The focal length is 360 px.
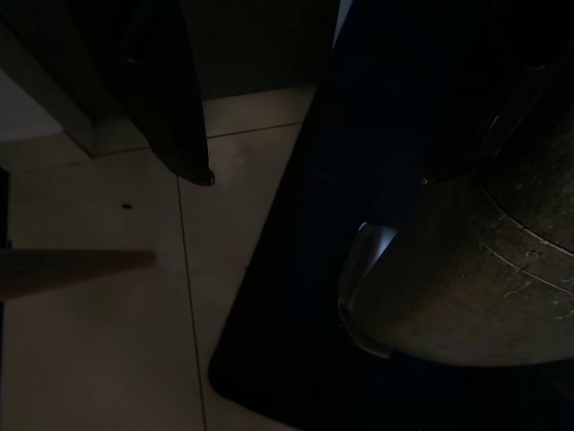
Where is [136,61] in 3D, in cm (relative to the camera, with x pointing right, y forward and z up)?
(-2.8, 6.7, 3.0)

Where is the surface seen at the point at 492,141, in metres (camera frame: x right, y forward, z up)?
(0.047, 0.080, 0.018)

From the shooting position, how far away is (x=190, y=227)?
0.657m

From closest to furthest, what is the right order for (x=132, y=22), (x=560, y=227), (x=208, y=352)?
1. (x=132, y=22)
2. (x=560, y=227)
3. (x=208, y=352)

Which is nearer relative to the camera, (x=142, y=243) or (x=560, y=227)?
(x=560, y=227)

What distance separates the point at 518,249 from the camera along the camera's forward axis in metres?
0.096

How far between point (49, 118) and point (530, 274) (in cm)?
75.3

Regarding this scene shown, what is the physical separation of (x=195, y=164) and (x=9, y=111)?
68.3 centimetres

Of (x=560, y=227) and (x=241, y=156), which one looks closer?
(x=560, y=227)

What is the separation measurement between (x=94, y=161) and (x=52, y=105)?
4.62 inches

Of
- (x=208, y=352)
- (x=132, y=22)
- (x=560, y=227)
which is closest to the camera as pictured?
(x=132, y=22)

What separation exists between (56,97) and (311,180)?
49.3 centimetres

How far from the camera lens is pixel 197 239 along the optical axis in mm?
651

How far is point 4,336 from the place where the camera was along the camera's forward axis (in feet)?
1.905

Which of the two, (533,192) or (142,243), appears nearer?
(533,192)

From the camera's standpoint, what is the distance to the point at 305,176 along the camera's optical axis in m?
0.696

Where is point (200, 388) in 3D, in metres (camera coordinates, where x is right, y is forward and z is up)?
(-0.141, 0.573, -0.271)

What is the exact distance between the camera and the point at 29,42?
0.551 meters

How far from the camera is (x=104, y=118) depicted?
29.05 inches

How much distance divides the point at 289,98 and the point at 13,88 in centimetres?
48.8

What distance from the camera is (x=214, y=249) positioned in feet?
2.122

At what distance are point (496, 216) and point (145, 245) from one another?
0.630 metres

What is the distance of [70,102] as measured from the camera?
0.679 meters
